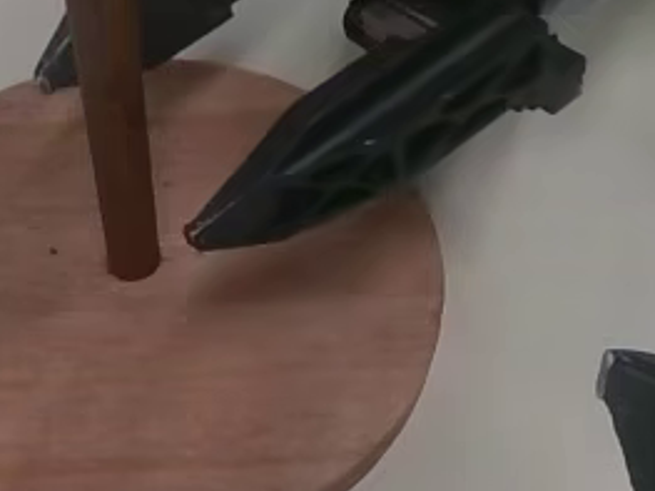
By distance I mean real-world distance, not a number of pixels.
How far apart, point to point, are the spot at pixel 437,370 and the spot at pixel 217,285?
2.0 inches

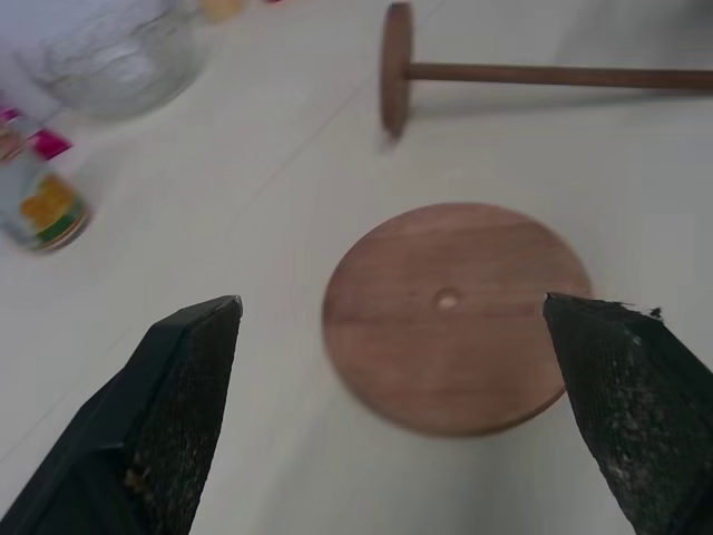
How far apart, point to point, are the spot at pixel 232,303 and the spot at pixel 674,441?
3.3 inches

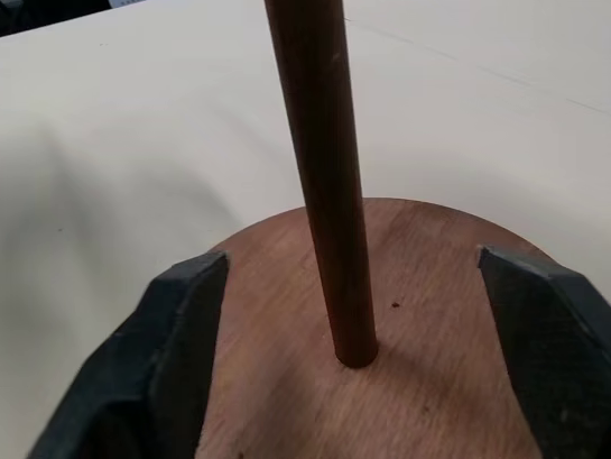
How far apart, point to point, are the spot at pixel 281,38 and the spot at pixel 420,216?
4.0 inches

